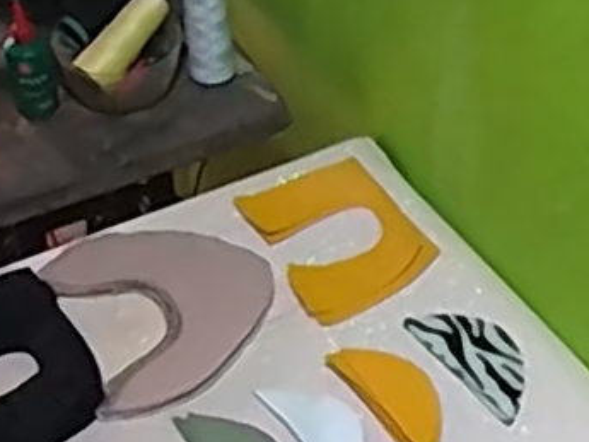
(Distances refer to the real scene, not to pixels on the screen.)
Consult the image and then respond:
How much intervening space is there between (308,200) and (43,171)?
0.808ft

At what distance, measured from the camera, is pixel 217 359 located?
0.794m

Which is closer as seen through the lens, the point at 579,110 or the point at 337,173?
the point at 579,110

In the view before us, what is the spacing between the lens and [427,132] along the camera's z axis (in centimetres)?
92.3

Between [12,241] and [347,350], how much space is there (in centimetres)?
34.8

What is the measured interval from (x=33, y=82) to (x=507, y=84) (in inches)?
17.43

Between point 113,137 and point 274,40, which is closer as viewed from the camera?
point 113,137

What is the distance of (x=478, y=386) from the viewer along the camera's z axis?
77.6 cm

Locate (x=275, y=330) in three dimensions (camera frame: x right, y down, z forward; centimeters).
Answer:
(-1.5, 8.4, 81.5)

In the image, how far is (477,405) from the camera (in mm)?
764

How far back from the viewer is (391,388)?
2.484ft

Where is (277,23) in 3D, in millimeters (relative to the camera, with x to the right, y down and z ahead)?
(-18, -205, 1116)

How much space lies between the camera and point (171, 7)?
3.426 feet

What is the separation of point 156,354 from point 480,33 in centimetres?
33.8

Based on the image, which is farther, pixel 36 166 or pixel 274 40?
pixel 274 40

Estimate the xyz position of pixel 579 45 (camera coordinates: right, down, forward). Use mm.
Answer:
(184, -113, 699)

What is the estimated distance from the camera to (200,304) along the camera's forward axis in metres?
0.832

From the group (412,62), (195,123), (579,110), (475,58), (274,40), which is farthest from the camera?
(274,40)

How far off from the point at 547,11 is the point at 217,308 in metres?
0.326

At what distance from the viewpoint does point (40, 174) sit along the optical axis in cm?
95.5

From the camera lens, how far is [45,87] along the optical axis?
0.992 meters

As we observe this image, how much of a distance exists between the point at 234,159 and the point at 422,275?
241 millimetres

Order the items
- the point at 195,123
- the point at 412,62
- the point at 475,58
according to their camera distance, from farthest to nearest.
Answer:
the point at 195,123, the point at 412,62, the point at 475,58
